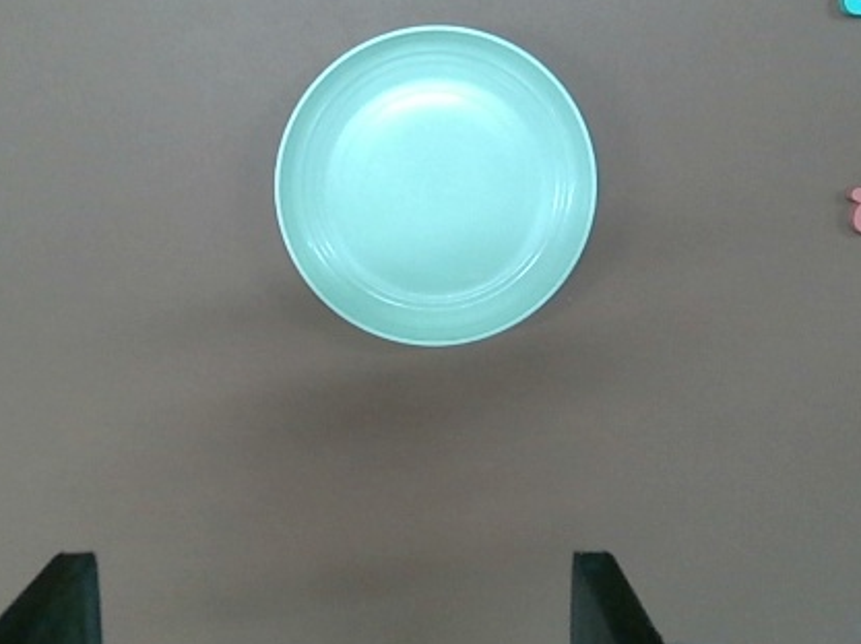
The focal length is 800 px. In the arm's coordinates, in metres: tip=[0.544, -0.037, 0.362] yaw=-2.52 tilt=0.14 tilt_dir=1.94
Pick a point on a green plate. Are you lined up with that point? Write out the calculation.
Green plate: pixel (434, 164)
Going straight down, the gripper lands at: (392, 237)
Error right in the picture: about 0.027 m
Error up in the picture: about 0.047 m
Picture right, in the arm's axes = (cos(yaw), sin(yaw)) = (cos(-2.52), sin(-2.52)) = (-0.813, -0.582)
Picture up, in the arm's axes = (-sin(yaw), cos(yaw)) = (0.582, -0.813)
Move = error right * picture right + error up * picture up = 0.027 * (-0.813, -0.582) + 0.047 * (0.582, -0.813) = (0.005, -0.054) m
Goal = tip + move = (0.544, -0.037) + (0.005, -0.054) = (0.549, -0.091) m
Length of the move = sqrt(0.005^2 + (-0.054)^2) = 0.054 m
Lined up (within 0.02 m)? 0.054 >= 0.02, so no
